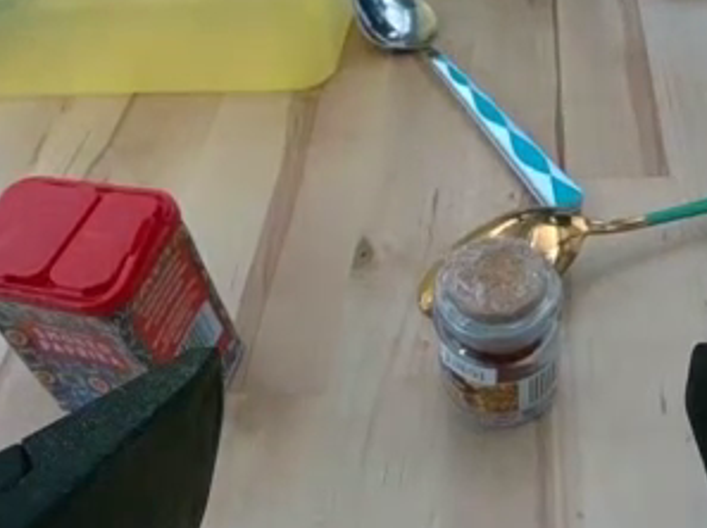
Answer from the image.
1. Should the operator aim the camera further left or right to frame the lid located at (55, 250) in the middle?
left
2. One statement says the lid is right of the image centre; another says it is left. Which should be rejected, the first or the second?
the first
